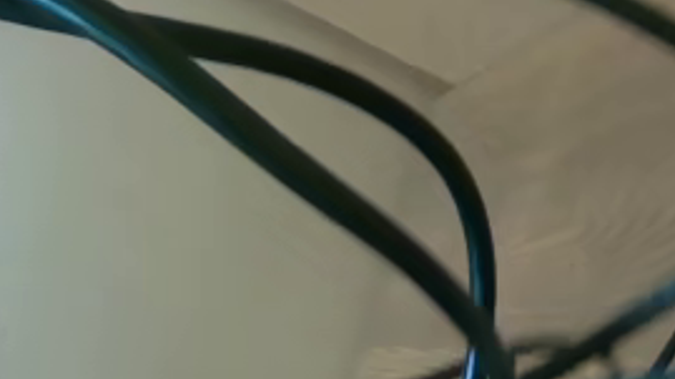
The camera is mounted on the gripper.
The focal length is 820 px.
Now find how far point (23,257) is from point (46,217). Report lengths in inches.
Answer: 2.1
How far does the camera sit from point (179,227) in inches?
Answer: 41.7
Please tell me the depth of point (46,217) as seen from the camera. Report lengths in inches.
Answer: 39.6
Tell me the distance between the camera and point (23,257). Report lengths in inches.
Answer: 39.0
Hey, which is nearer the camera, point (498,184) or point (402,169)?
Answer: point (498,184)
I need the actual distance from point (402,169) to point (528,146), not the on-screen one. Report lengths in inches.
Answer: 13.6
Any idea how far point (179,227) is from point (119,214) in inches?
Answer: 2.9
